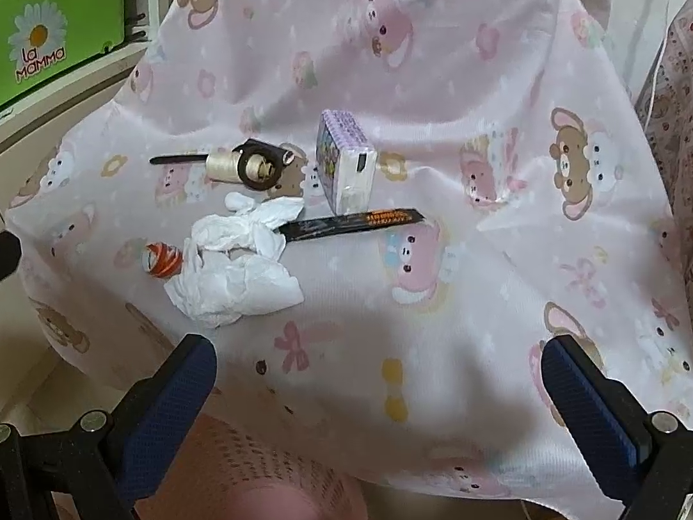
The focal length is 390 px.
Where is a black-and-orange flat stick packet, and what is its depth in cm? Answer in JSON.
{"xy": [361, 222], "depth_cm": 27.2}
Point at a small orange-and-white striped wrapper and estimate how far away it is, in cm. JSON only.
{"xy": [162, 260], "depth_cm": 21.5}
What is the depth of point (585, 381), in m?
0.080
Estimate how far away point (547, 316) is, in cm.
22.3
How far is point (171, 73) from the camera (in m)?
0.317
